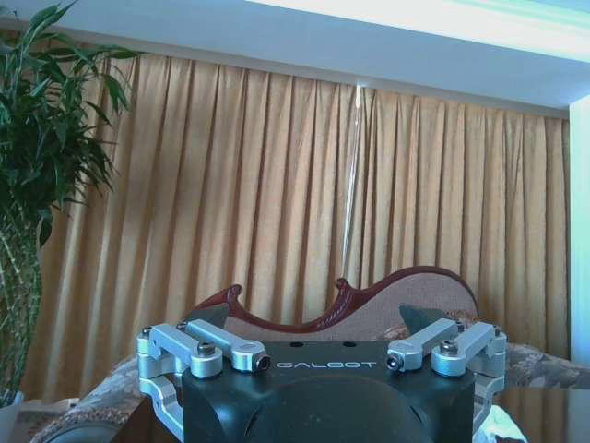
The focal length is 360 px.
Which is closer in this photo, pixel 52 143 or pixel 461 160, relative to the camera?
pixel 52 143

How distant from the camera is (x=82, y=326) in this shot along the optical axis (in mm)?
2207

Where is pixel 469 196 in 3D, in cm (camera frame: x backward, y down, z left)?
(-272.3, -22.7, -130.3)

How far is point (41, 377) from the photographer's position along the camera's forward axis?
7.087 feet

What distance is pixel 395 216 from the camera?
2.626 metres

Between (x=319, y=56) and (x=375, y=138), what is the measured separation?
750 millimetres

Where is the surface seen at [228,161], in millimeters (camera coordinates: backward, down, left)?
(-2451, -433, 458)

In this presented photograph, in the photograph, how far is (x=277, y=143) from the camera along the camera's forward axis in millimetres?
2504

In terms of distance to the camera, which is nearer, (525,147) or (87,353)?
(87,353)

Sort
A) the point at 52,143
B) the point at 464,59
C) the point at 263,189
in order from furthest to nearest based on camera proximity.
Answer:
the point at 263,189
the point at 464,59
the point at 52,143

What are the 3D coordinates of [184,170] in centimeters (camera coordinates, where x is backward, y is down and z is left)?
(-240.1, -37.0, 73.6)

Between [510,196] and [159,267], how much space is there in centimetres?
260.8

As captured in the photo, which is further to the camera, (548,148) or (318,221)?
(548,148)

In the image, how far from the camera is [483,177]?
2761 mm

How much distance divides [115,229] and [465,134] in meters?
2.581

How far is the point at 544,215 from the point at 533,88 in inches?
39.61

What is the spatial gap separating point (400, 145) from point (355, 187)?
19.63 inches

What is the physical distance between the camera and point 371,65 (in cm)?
221.1

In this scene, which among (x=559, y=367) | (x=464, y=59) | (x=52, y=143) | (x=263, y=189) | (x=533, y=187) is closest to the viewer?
(x=559, y=367)

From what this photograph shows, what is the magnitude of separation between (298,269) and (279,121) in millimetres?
1031

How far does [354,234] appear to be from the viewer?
251.9cm

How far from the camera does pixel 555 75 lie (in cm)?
211.6

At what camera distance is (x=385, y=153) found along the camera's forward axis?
2646 millimetres
